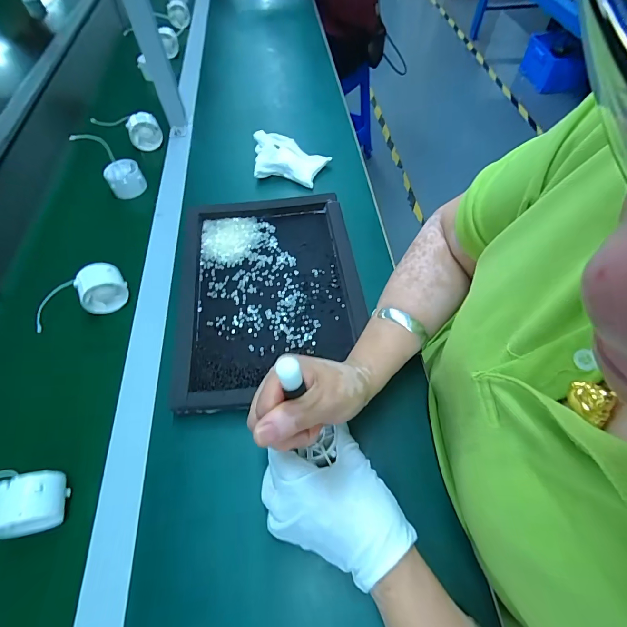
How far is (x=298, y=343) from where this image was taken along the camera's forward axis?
0.39 meters

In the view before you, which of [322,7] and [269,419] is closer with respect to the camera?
[269,419]

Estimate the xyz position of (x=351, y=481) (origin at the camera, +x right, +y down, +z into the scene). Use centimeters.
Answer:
(3.0, 13.3, 27.5)

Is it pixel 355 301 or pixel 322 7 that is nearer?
pixel 355 301

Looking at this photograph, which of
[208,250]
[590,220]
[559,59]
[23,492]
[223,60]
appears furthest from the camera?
[559,59]

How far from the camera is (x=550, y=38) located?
203.8 centimetres

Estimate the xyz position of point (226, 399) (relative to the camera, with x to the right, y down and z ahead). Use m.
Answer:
(-0.087, 0.086, 0.347)

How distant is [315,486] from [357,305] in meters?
0.22

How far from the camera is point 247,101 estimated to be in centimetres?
72.4

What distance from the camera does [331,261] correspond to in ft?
1.50

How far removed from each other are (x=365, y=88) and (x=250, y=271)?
1.40 meters

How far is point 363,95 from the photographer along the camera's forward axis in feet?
4.87

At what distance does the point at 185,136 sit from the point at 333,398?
58.6 cm

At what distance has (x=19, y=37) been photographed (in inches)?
51.05

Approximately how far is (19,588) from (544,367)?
591mm

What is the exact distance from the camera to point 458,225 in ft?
1.05

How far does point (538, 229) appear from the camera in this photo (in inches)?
8.63

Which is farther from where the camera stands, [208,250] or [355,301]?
[208,250]

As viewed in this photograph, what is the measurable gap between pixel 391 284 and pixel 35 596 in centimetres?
53.9

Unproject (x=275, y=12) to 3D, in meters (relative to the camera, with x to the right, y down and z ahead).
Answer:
(-0.105, -0.837, 0.966)

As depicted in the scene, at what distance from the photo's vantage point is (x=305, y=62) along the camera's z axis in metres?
0.79

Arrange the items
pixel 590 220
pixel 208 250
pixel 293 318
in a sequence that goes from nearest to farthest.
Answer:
pixel 590 220, pixel 293 318, pixel 208 250

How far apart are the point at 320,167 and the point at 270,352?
34.0 centimetres
